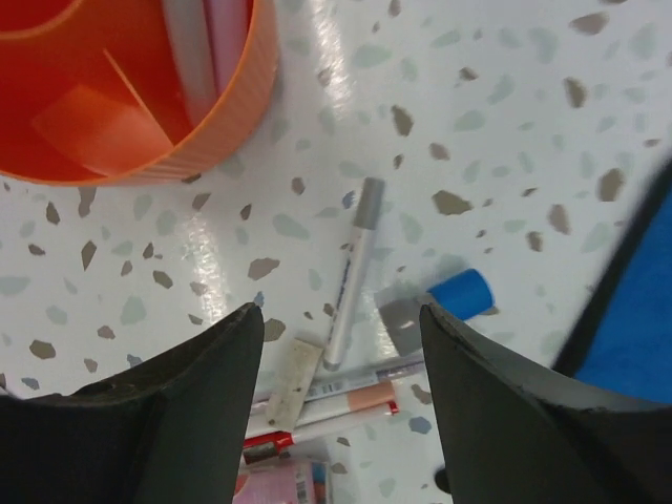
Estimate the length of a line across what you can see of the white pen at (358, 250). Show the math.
Real size ≈ 12.5 cm
Opposite edges: (332, 371), (375, 178)
Size in pixels = sqrt((375 - 332)^2 + (371 - 178)^2) = 198 px
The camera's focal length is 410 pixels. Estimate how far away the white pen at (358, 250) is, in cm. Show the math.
Distance = focal length * real size / size in pixels = 410 * 12.5 / 198 = 25.9 cm
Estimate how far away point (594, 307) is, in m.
0.264
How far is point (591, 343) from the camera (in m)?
0.265
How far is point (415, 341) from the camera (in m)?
0.241
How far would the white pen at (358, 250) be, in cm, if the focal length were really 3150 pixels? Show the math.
Distance = focal length * real size / size in pixels = 3150 * 12.5 / 198 = 198.9 cm
